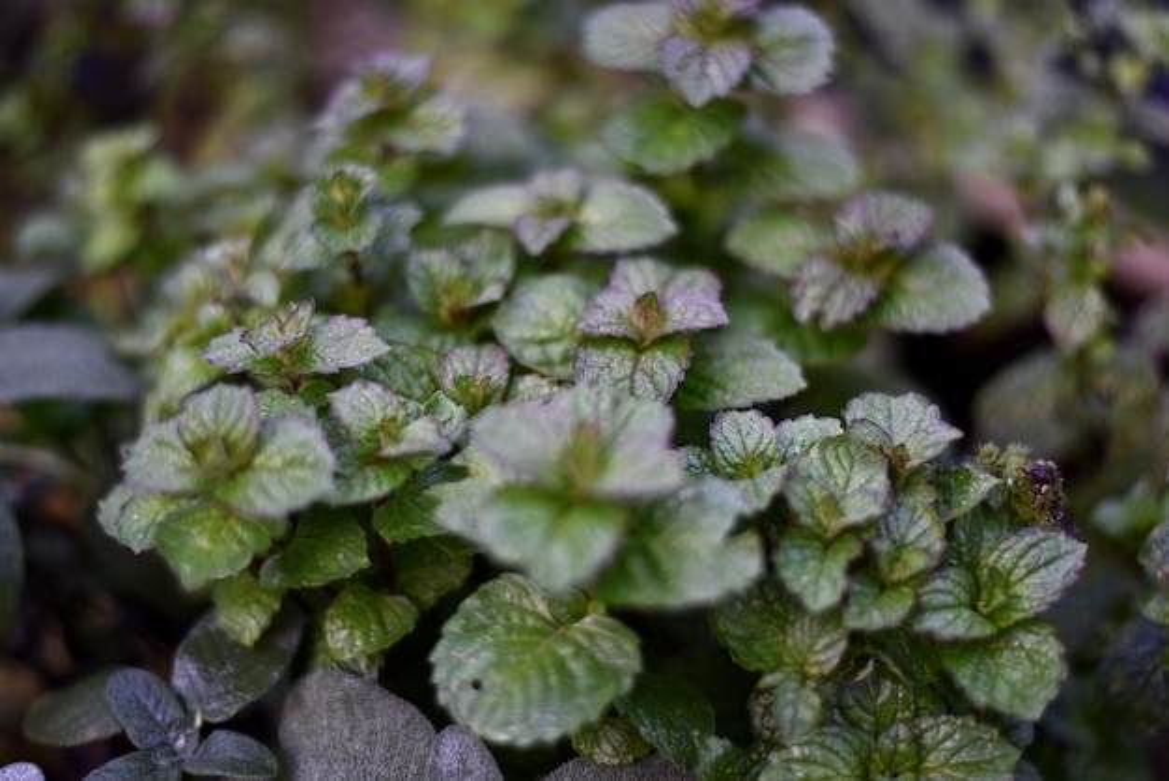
Can I get the width of the green leaf seen at column 531, row 662 (m)? No need to be exact. Return JSON. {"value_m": 0.04}
The rosette of leaves seen at column 217, row 482 from the green leaf seen at column 531, row 662, distance (m)? No need to be exact. Return JSON. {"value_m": 0.08}
Can you estimate how long the rosette of leaves seen at column 217, row 482 is (m)? No need to be exact. Return JSON. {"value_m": 0.05}
